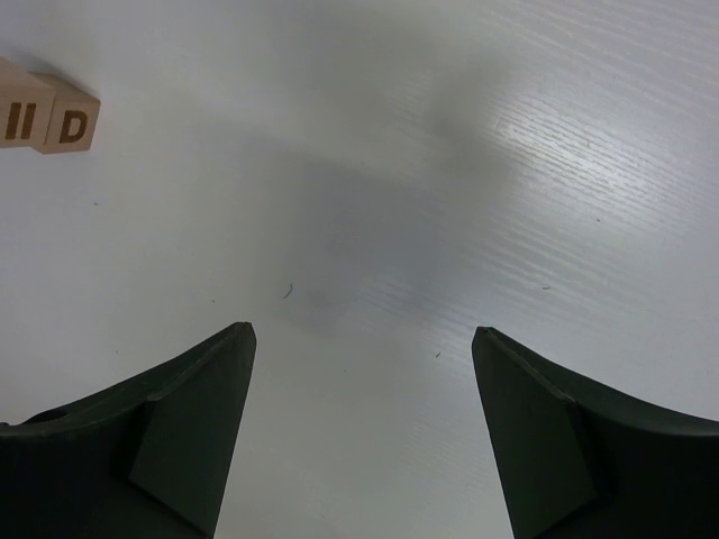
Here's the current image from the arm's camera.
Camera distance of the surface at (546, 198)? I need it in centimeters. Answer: 20.7 cm
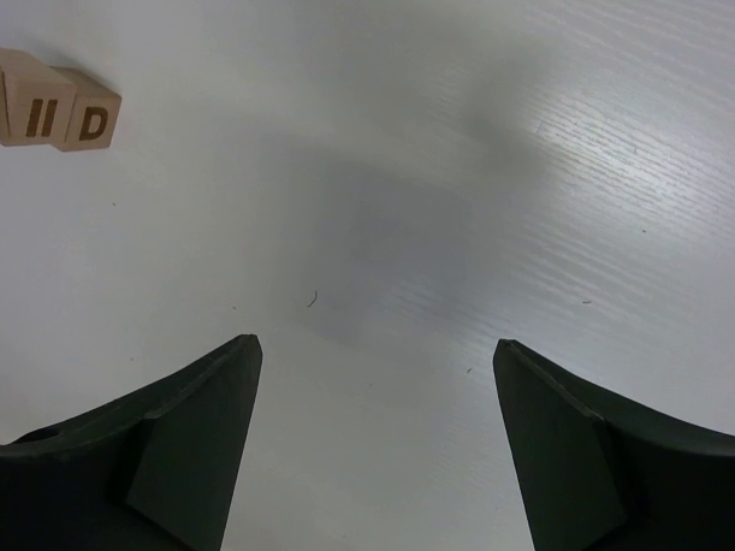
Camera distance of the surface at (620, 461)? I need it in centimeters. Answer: 7.1 cm
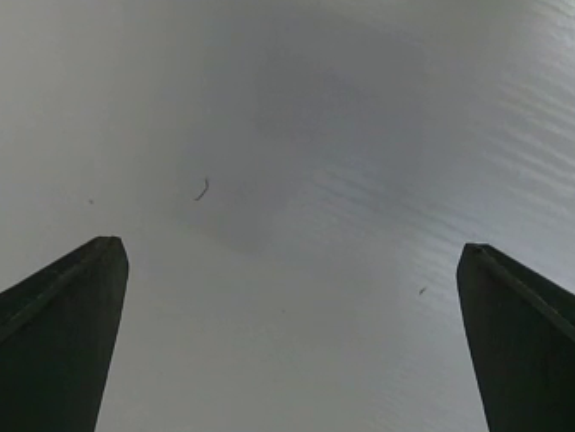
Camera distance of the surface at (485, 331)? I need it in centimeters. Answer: 13.1 cm
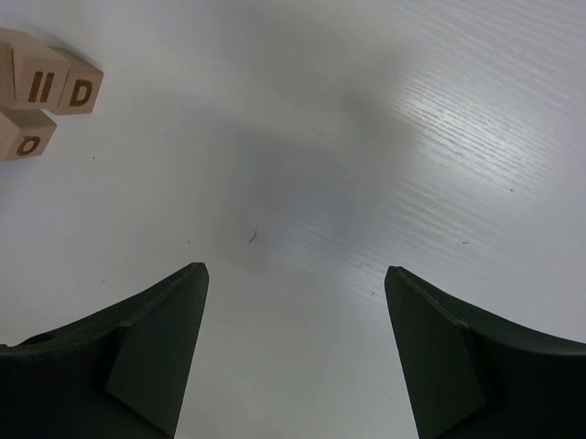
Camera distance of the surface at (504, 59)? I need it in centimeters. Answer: 18.7 cm
